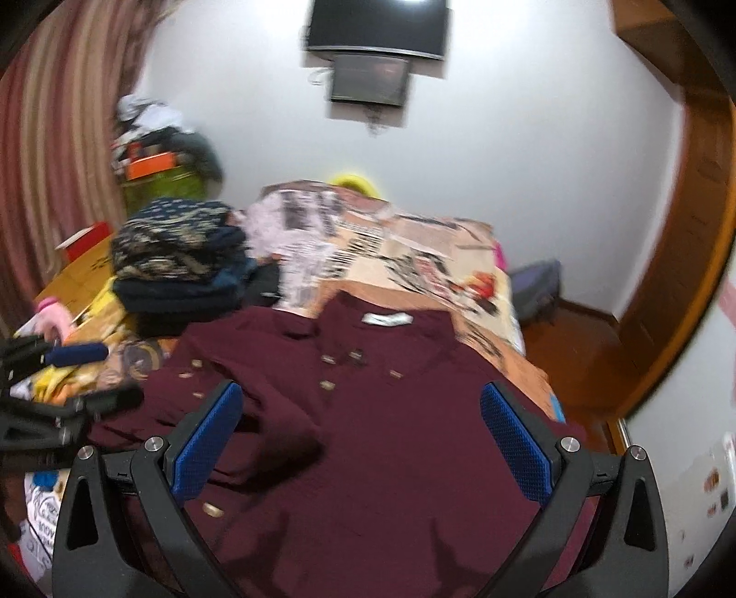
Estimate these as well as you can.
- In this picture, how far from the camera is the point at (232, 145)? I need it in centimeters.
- From where the picture was taken, the point at (232, 145) is about 145.6 cm away.
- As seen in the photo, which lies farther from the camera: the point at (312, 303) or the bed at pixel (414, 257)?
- Seen from the camera, of the point at (312, 303) and the bed at pixel (414, 257) the further one is the bed at pixel (414, 257).
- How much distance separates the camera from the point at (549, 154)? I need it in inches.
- The distance between the lens and the point at (549, 154) is 45.2 in.
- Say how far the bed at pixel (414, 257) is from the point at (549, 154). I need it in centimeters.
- Taking depth into account, the bed at pixel (414, 257) and the point at (549, 154) are 123.7 cm apart.
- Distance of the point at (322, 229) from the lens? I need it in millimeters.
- From where the picture was taken, the point at (322, 229) is about 745 mm away.
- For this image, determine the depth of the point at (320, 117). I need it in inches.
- From where the picture was taken, the point at (320, 117) is about 51.6 in away.
